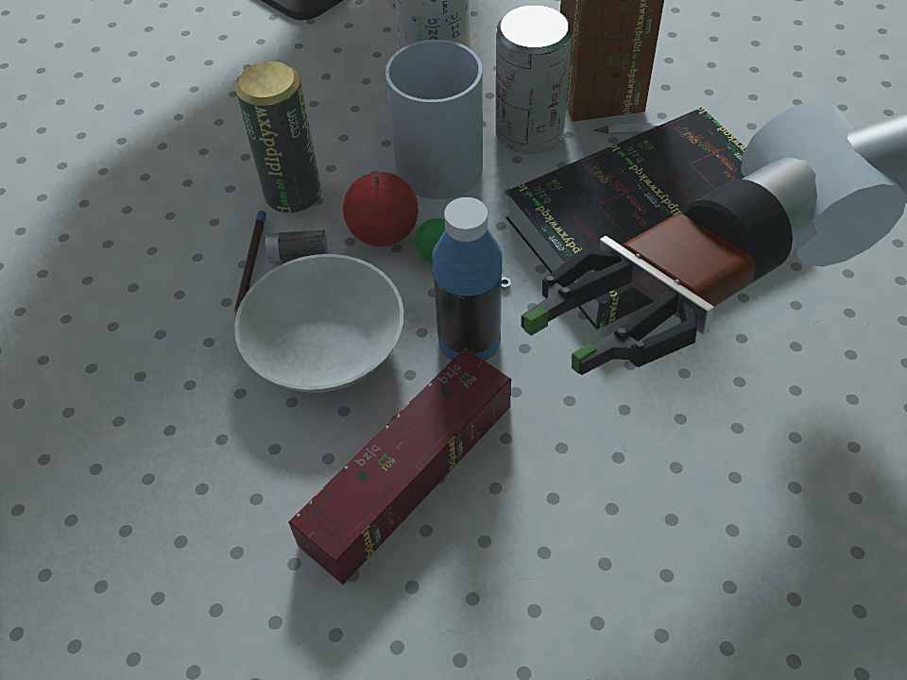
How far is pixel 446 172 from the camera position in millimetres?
851

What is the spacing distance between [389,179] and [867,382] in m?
0.420

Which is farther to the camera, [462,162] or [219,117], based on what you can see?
[219,117]

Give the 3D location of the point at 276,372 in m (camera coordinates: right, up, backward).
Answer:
(-0.140, -0.026, -0.754)

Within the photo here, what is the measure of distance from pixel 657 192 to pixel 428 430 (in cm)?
30.8

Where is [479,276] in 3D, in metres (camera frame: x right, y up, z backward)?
(0.019, 0.046, -0.684)

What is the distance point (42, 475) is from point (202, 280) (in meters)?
0.209

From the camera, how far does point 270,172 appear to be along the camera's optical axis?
2.715 ft

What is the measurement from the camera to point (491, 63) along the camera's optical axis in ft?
3.241

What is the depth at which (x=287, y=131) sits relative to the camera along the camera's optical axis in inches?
31.22

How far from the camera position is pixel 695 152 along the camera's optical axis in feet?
2.804

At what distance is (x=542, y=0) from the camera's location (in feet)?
3.439

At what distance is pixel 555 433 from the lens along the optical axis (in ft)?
2.394

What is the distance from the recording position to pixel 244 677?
0.629 m

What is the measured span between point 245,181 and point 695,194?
41.2 cm

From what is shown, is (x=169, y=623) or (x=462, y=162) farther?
(x=462, y=162)

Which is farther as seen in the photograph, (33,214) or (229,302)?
(33,214)
